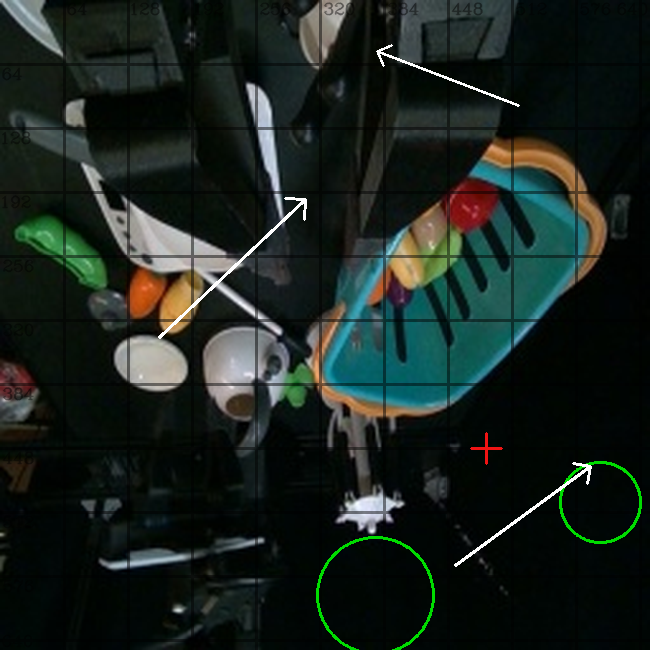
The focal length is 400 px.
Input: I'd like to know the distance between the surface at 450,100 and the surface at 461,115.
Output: 0.3 centimeters.
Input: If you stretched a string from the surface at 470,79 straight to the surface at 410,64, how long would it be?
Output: 1.1 centimeters.
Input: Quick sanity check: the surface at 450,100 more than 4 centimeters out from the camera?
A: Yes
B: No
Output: A
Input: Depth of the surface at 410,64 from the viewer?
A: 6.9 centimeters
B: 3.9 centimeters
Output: A
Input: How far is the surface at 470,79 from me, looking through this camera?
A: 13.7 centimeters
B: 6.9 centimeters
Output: B
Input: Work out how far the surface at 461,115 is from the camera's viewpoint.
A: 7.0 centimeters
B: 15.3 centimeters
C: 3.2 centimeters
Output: A
